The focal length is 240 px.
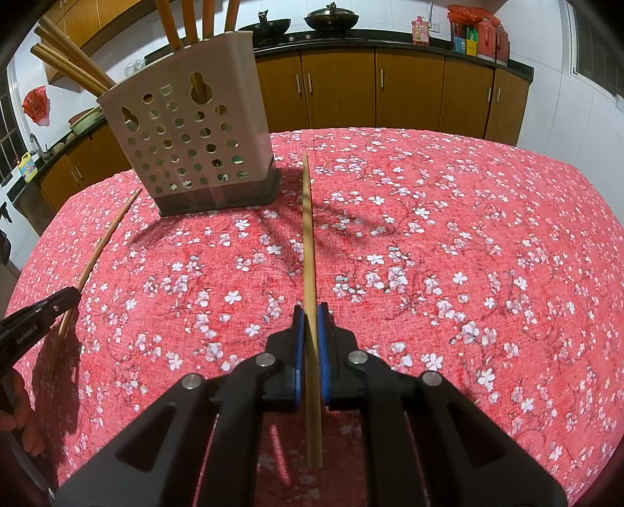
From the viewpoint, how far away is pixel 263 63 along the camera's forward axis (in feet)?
2.950

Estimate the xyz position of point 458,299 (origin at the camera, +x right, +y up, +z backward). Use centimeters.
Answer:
(9.0, -2.7, -12.5)

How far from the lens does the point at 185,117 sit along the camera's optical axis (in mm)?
135

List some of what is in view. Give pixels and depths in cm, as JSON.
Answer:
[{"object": "utensil holder", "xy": [187, 144], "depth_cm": 15.4}]

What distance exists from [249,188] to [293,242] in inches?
2.54

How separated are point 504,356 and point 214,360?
168 mm

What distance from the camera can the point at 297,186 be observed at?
0.213 m

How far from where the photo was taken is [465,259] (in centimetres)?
14.2

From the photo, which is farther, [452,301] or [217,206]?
[217,206]

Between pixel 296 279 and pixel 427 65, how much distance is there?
4.646ft

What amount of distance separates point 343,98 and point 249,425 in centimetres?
135.6

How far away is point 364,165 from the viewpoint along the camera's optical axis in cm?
22.8

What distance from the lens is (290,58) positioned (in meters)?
0.889

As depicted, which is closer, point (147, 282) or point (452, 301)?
point (452, 301)

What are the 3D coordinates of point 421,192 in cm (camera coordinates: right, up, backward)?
(9.9, 5.5, -19.4)

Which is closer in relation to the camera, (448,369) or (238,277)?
(448,369)

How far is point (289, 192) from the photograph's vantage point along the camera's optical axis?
0.208 m

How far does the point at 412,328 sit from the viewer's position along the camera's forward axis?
0.119 m
